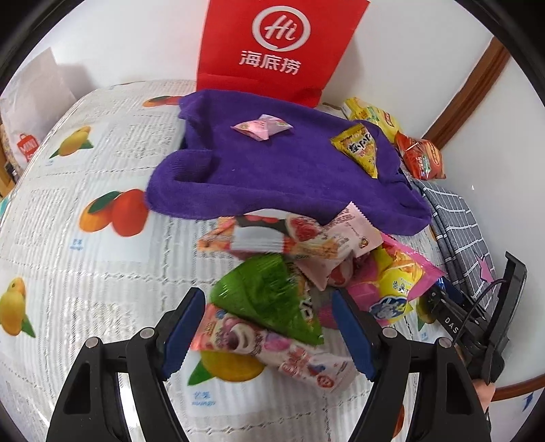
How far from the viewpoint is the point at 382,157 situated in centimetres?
30.4

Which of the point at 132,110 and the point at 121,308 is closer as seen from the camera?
the point at 121,308

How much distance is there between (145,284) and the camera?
0.14m

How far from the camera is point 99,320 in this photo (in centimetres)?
11.4

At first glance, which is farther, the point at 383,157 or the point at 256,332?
the point at 383,157

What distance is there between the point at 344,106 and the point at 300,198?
0.39 metres

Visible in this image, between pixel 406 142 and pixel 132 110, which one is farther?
pixel 406 142

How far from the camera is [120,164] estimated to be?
0.19 meters

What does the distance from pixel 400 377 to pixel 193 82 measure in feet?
1.64

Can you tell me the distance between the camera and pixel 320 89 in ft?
0.99

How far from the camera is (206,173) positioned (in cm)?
19.7

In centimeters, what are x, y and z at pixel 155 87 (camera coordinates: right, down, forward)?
(-22.5, -29.4, 29.1)

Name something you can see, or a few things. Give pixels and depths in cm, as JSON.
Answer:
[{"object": "fruit-print tablecloth", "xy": [102, 272], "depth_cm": 13.3}, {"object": "green triangular packet", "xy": [266, 296], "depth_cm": 12.1}, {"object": "purple towel", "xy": [273, 170], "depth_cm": 23.6}, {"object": "small pink packet", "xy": [262, 126], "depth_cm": 24.2}, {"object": "pink bear-print packet", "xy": [259, 343], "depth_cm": 12.3}, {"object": "yellow triangular packet", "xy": [359, 150], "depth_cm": 27.4}]

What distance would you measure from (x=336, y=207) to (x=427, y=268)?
102 millimetres

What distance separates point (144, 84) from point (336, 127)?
40.0 centimetres

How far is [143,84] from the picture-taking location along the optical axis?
290mm

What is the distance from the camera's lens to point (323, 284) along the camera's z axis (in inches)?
6.48

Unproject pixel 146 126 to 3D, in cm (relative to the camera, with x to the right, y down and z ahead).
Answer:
(-17.3, -15.5, 22.9)
